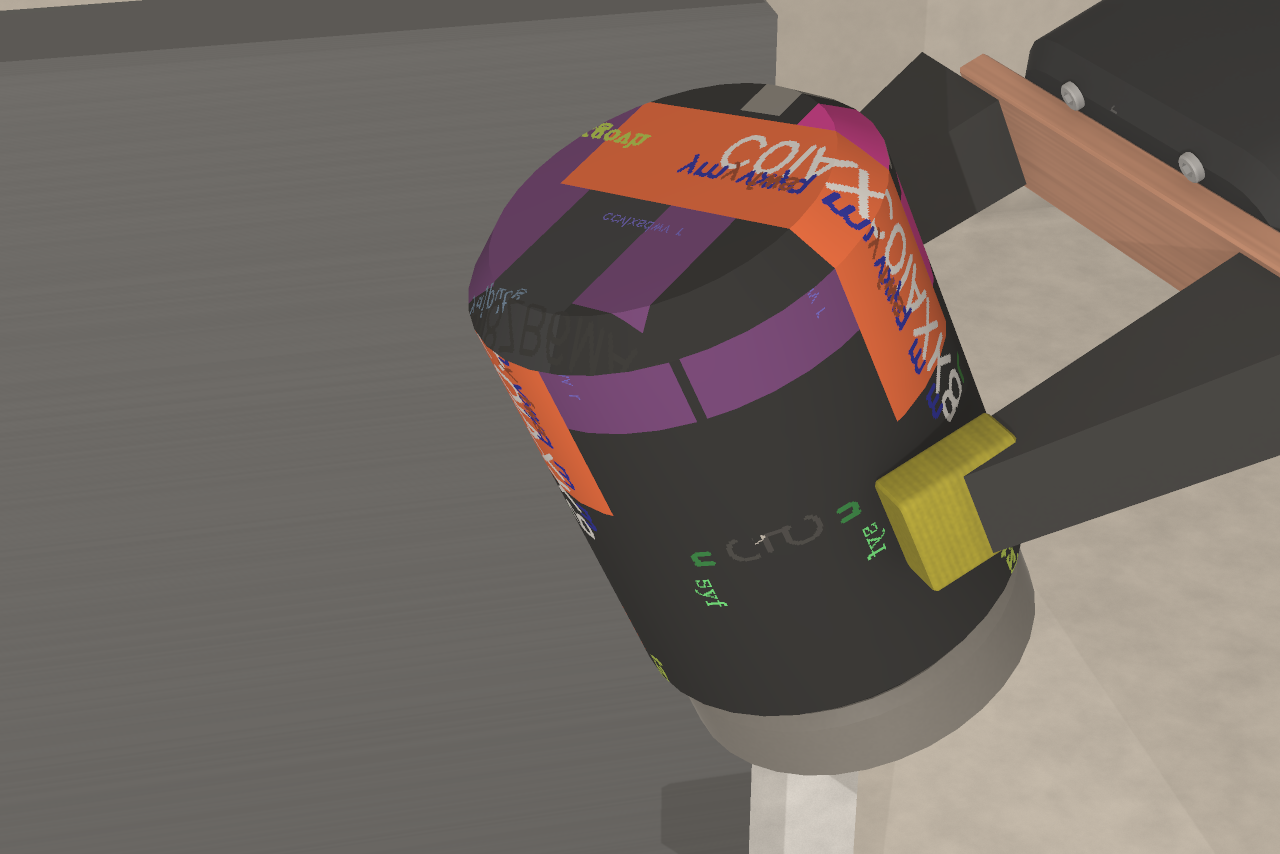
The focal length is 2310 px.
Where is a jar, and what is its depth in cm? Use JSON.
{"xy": [752, 417], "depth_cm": 32.8}
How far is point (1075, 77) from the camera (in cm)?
38.8
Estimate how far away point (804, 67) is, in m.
3.107
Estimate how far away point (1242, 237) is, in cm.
34.8
